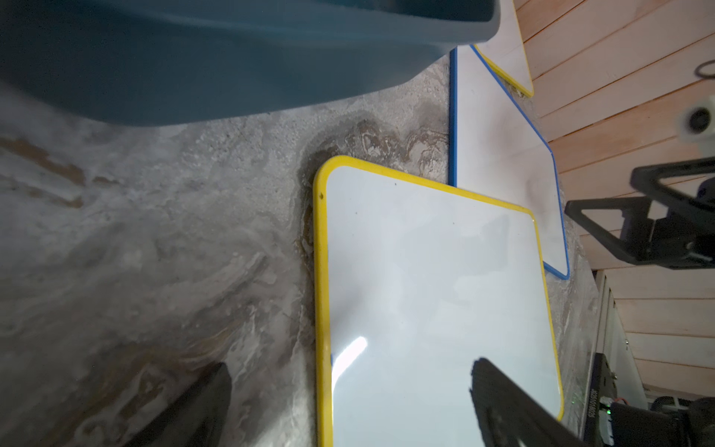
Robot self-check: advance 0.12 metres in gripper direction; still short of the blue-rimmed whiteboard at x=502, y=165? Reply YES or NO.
YES
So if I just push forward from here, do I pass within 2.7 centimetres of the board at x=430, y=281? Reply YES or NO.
NO
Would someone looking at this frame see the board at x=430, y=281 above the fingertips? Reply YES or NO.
YES.
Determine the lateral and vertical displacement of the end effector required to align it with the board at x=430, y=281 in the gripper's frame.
In the gripper's frame, pointing the fingers straight at the board at x=430, y=281 calls for a shift of 2.2 inches to the right and 0.9 inches down.
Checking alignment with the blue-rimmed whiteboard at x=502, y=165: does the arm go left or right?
The side of the gripper that the blue-rimmed whiteboard at x=502, y=165 is on is the right.
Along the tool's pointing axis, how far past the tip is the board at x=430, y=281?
Along where the gripper points, the separation between its tips and the board at x=430, y=281 is 3.1 inches.
